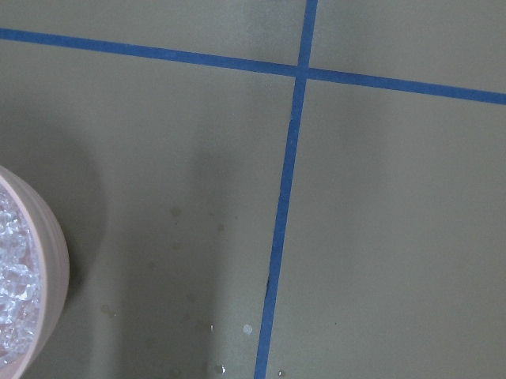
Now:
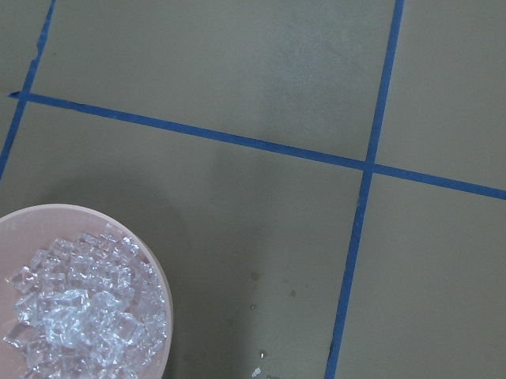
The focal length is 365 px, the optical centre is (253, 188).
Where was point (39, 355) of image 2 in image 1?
out of view
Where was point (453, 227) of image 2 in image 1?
[403, 135]
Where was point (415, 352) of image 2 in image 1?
[363, 281]
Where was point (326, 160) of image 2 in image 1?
[250, 68]
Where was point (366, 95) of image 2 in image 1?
out of view
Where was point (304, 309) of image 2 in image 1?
[235, 244]
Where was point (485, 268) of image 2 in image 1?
[440, 180]
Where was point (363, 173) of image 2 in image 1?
[295, 80]
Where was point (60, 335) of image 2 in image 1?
out of view
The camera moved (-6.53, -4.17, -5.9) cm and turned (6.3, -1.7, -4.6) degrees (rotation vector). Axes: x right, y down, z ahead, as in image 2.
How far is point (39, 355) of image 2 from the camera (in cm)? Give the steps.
Same point in image 1: out of view, so can't triangulate
Depth ≈ 35.0 cm
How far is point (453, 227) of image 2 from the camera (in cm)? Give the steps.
Same point in image 1: (403, 135)
Lens distortion: small
Corrected for the turn = (403, 135) rotated by (-6.3, 1.7, 4.6) degrees = (417, 188)
Parallax in y = 188 − 227 = -39 px
Pixels from centre = 188 − 188 = 0 px
Depth = (focal length × move down − pixels from centre × move ahead) ÷ parallax = (365 × (-4.17) − 0 × (-5.9)) ÷ (-39) = (-1522.05 − 0) ÷ (-39) = -1522.05 ÷ (-39) = 39.0 cm
